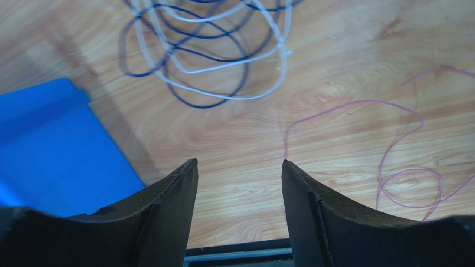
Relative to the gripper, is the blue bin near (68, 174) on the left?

Yes.

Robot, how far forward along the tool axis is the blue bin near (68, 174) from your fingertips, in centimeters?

2.6 cm in the pointing direction.

